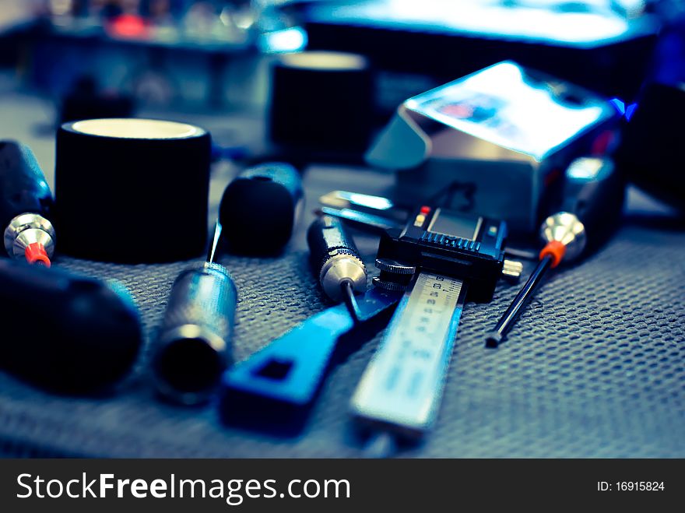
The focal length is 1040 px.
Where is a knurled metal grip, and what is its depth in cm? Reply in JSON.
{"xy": [196, 334], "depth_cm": 25.3}
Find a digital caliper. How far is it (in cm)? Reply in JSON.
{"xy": [426, 313], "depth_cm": 29.5}
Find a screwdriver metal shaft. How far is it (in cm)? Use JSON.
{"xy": [518, 303], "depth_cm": 31.6}
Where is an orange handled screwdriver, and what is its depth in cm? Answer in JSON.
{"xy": [570, 229], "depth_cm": 36.0}
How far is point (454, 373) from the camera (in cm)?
28.0
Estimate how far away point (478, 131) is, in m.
0.375
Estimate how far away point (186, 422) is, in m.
0.250
